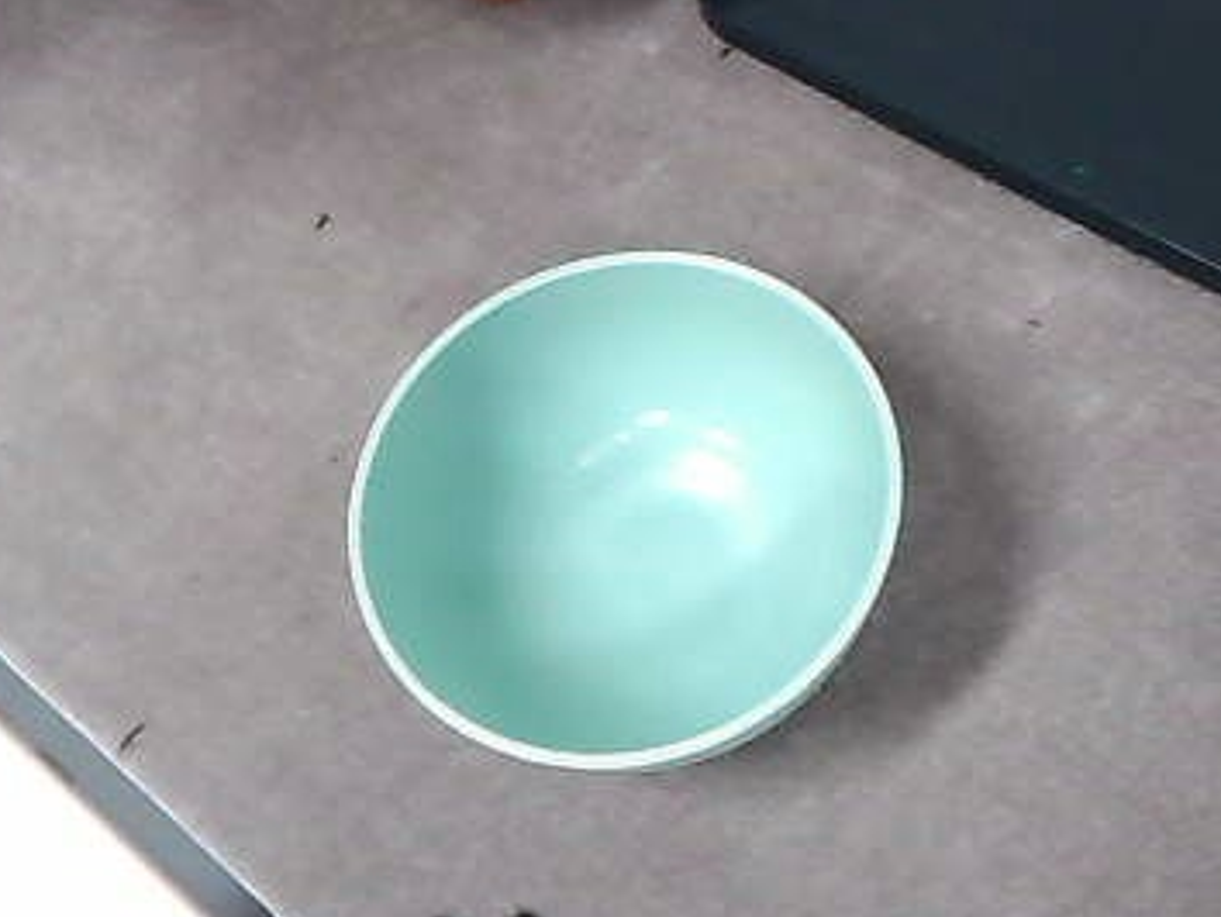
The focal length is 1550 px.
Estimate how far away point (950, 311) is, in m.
0.383
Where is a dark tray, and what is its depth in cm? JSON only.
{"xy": [1219, 12], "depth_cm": 38.5}
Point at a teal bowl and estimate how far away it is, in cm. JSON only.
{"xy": [629, 494], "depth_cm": 38.3}
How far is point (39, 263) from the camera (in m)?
0.474
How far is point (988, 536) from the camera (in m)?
0.361
